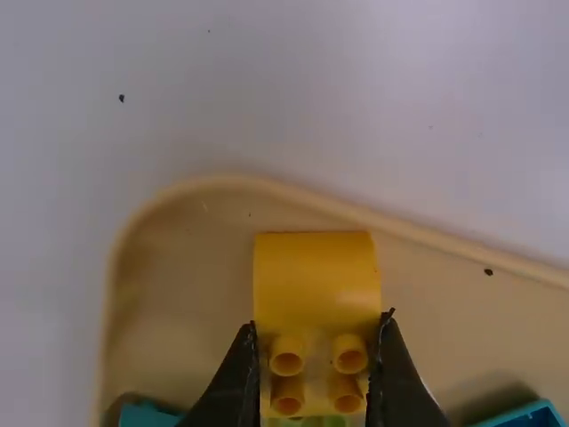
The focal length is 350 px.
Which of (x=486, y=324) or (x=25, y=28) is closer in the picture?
(x=25, y=28)

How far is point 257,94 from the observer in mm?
84

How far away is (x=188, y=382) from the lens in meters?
0.12

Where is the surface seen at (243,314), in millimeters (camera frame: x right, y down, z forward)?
(-16, 31, 110)

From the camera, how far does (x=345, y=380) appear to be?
0.261 feet

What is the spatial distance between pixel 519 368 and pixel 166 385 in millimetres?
124

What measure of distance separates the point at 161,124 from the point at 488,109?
0.08 meters

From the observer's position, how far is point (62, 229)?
10.2 cm

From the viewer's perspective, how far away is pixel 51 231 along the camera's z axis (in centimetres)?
10.2

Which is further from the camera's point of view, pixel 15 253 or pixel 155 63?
pixel 15 253

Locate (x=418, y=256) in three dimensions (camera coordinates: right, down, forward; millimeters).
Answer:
(36, 11, 100)

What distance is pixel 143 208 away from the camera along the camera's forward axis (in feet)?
0.32

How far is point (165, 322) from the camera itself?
4.43 inches

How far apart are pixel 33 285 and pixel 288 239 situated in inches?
3.46

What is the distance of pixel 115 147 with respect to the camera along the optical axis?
9.1 centimetres

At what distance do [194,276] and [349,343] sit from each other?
51mm

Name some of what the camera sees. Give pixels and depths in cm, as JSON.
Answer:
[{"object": "yellow block", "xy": [317, 276], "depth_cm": 8.1}]
